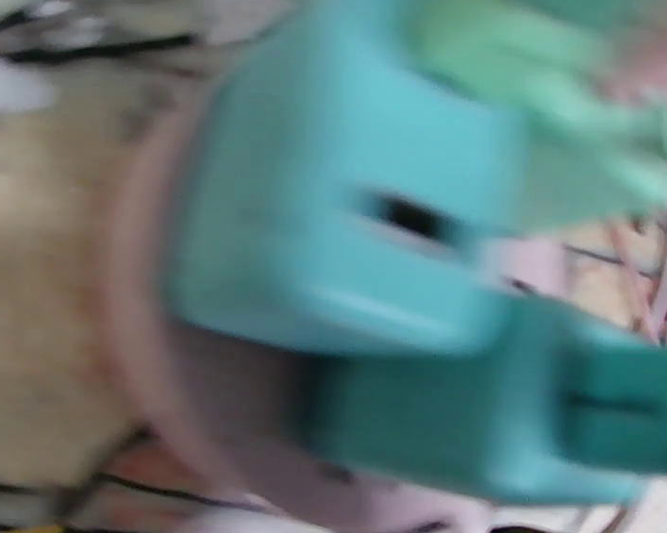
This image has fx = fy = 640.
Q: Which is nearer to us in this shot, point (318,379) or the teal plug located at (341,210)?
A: The teal plug located at (341,210) is closer.
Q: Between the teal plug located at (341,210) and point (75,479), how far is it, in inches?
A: They're about 3.3 in apart.
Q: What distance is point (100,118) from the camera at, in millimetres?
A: The camera is 116 mm from point (100,118).
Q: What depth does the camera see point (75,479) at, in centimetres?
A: The camera is 10.8 cm from point (75,479).
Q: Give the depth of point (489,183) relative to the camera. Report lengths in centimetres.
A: Around 6.6 cm.
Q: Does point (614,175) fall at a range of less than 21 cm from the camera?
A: yes
